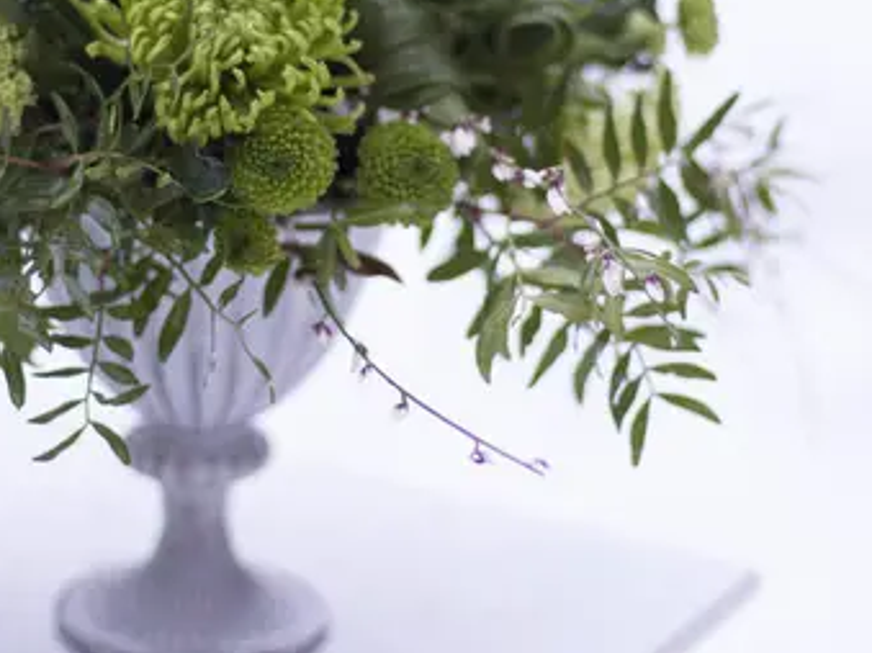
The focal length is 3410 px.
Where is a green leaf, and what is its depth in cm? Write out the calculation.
Pixel: (495, 325)
Edges: (482, 376), (508, 278)
Apparent size = sqrt((508 - 482)^2 + (376 - 278)^2) = 101 px
Actual size: about 3.1 cm
Depth = focal length * actual size / apparent size = 3410 * 3.1 / 101 = 104.7 cm
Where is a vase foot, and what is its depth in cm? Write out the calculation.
Pixel: (191, 623)
Edges: (57, 620), (327, 626)
Apparent size = sqrt((327 - 57)^2 + (626 - 620)^2) = 270 px
Actual size: about 10.0 cm
Depth = focal length * actual size / apparent size = 3410 * 10.0 / 270 = 126.3 cm
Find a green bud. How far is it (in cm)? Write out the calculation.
Pixel: (284, 163)
Edges: (245, 204), (320, 122)
Apparent size = sqrt((320 - 245)^2 + (204 - 122)^2) = 111 px
Actual size: about 3.5 cm
Depth = focal length * actual size / apparent size = 3410 * 3.5 / 111 = 107.5 cm
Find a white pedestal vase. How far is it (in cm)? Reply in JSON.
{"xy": [196, 487], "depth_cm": 126.4}
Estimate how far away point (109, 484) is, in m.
1.461
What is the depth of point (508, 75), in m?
1.180
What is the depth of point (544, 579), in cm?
135.7
